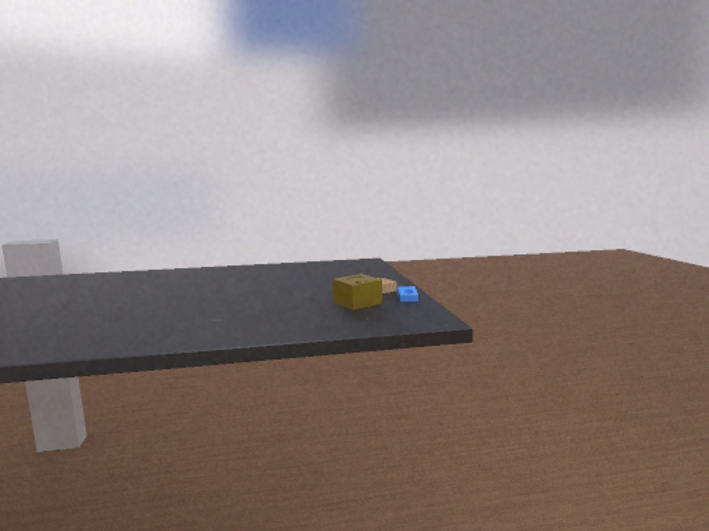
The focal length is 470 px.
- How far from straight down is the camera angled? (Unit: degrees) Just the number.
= 79
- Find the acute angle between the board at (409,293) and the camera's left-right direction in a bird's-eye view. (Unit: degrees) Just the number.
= 89
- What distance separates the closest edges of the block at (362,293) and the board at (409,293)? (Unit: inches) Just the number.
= 1.7
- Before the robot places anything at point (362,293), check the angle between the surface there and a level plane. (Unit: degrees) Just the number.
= 90
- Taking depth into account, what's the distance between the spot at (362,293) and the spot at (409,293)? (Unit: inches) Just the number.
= 4.8
